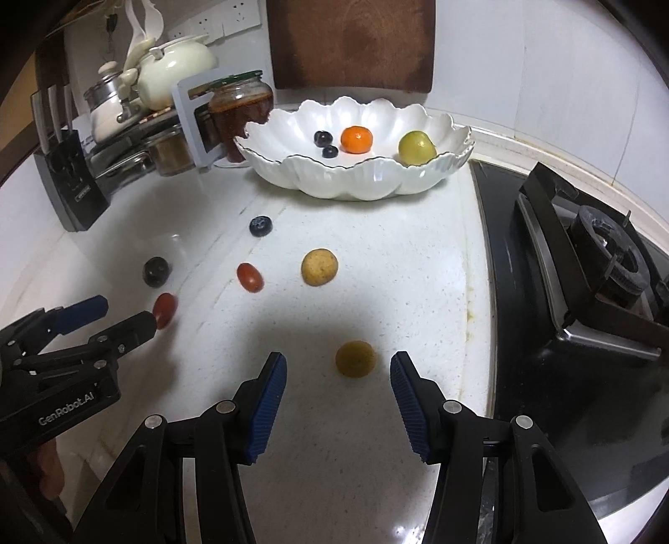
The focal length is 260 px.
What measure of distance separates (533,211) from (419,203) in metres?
0.13

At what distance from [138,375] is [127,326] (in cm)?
7.4

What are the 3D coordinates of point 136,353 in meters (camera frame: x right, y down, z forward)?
(-0.167, 0.055, 0.161)

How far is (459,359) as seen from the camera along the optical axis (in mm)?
148

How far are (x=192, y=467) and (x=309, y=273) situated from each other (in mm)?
156

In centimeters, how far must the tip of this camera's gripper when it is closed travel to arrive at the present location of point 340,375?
2.6

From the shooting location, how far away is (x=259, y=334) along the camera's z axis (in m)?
0.17

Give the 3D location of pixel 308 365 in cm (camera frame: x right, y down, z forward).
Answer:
(-1.8, 4.9, 15.4)

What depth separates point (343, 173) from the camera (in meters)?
0.19

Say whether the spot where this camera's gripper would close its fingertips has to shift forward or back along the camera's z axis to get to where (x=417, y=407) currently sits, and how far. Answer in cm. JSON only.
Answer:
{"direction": "back", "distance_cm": 5.1}

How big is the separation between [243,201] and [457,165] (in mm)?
239

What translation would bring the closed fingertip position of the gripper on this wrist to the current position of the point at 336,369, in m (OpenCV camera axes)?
(-0.002, 0.013, 0.022)

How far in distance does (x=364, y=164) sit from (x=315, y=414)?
17.2cm

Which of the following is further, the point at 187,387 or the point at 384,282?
the point at 384,282

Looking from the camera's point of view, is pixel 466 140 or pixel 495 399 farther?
pixel 466 140

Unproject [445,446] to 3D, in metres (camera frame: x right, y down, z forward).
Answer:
(0.032, 0.047, 0.062)

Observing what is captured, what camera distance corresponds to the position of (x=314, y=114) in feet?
1.12

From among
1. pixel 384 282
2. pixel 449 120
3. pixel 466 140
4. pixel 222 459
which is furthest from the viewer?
pixel 449 120

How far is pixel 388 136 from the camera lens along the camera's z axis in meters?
0.35

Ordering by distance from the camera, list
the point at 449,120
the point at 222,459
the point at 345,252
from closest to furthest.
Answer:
the point at 222,459 → the point at 345,252 → the point at 449,120

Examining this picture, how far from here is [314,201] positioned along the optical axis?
0.867 feet

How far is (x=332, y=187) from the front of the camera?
0.694ft

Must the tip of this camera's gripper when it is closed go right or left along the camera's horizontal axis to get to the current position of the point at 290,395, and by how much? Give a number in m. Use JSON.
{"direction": "left", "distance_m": 0.029}

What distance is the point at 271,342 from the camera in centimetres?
16.6

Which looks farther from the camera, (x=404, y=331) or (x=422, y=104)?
(x=422, y=104)

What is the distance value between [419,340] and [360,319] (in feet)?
0.14

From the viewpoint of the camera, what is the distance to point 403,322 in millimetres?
169
